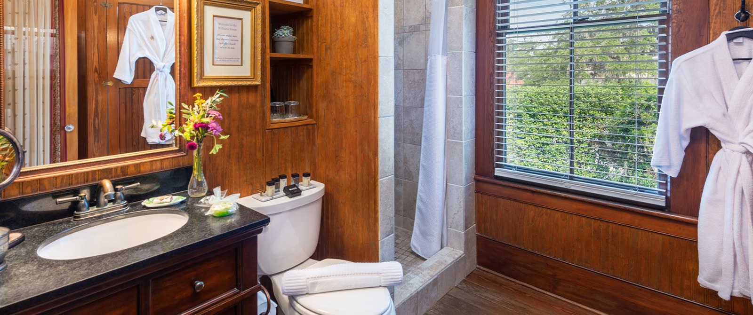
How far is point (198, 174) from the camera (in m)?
1.71
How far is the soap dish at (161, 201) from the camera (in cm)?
160.6
